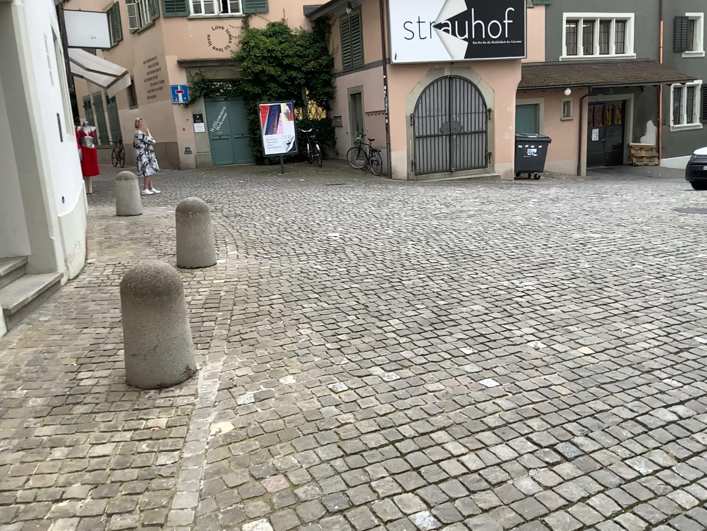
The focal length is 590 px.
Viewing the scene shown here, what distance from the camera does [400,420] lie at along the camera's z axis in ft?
9.45

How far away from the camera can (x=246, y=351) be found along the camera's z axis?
12.5 feet

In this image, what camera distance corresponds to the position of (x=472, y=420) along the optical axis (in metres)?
2.87

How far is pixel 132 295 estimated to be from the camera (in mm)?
3311

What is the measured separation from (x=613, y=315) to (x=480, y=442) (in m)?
2.19

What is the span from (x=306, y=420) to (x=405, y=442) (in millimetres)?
518

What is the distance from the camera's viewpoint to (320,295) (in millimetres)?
4867

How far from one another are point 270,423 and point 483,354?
1482 millimetres

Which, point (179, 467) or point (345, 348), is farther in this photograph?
point (345, 348)

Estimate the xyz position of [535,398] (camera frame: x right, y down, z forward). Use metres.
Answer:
(0.98, 0.69, 3.09)

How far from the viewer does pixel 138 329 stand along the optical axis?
3320 millimetres

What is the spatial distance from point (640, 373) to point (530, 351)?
2.08ft

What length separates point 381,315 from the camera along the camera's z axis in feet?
14.5

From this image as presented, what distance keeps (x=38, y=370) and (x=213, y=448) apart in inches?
60.7

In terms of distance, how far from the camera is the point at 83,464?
258 centimetres

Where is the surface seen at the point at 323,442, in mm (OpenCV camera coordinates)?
(-111, 806, 2697)

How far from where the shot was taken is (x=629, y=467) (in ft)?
8.16

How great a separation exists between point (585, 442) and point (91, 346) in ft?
10.1

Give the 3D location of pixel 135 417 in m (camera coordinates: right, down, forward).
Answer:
(-1.08, 0.77, 3.00)
